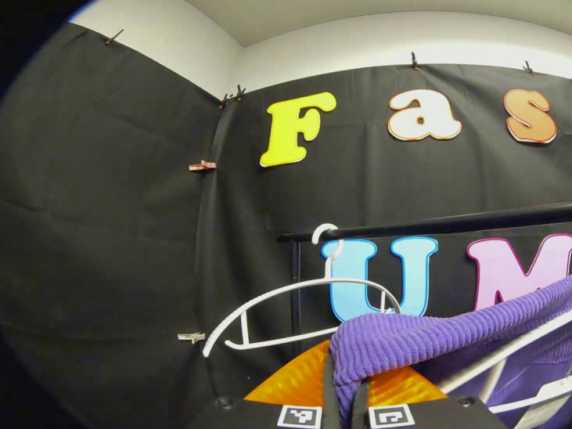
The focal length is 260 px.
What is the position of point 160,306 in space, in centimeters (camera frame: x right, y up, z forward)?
(-45.6, -34.5, 74.1)

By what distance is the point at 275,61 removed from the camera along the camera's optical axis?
1606 mm

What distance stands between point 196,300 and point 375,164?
83.5 centimetres

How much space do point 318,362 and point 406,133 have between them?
30.10 inches

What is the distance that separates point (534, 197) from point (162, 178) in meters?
1.229

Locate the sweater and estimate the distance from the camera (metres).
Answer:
(547, 312), 0.071 metres

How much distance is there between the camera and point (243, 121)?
1038 mm

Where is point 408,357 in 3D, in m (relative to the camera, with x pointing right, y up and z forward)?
(0.051, -0.073, 0.084)

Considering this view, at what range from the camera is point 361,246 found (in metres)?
0.667

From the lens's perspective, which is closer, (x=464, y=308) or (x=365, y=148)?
(x=464, y=308)

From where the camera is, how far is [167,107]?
891mm

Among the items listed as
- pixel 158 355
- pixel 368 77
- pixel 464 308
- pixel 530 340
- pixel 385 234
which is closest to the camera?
pixel 530 340

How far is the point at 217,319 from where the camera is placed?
2.766 feet

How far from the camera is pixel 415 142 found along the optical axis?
2.145ft

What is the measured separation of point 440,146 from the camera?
0.612 metres

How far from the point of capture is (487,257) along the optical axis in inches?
19.08

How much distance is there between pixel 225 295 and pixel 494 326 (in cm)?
89.8

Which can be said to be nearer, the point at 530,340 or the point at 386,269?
the point at 530,340
